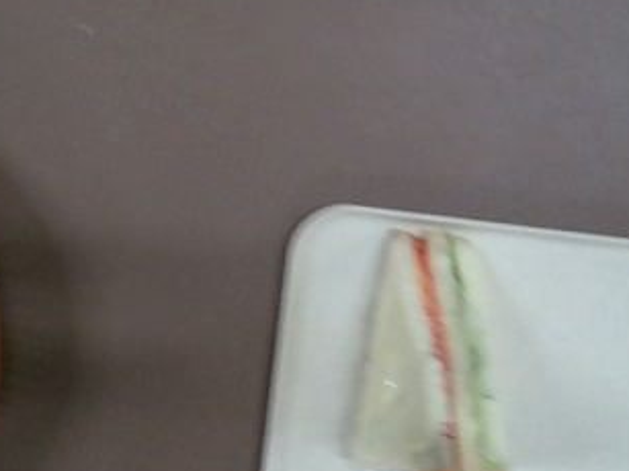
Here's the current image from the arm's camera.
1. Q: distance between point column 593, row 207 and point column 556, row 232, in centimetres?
Around 2.5 cm
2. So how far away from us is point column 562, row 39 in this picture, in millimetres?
Around 469 mm
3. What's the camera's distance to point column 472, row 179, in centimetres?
Around 47.9 cm
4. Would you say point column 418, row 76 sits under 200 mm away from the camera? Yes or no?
No
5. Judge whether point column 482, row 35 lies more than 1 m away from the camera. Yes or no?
No
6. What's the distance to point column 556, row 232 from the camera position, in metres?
Around 0.482 m
